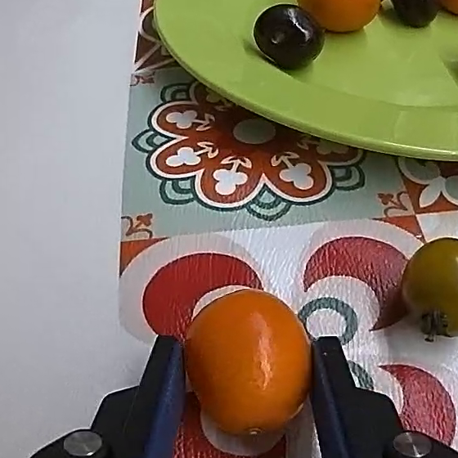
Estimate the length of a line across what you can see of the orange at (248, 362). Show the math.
Actual size ≈ 3.5 cm
Opposite edges: (244, 289), (252, 435)
Apparent size = sqrt((252 - 244)^2 + (435 - 289)^2) = 146 px
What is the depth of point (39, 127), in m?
0.196
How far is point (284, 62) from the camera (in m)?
0.200
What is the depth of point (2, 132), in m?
0.195
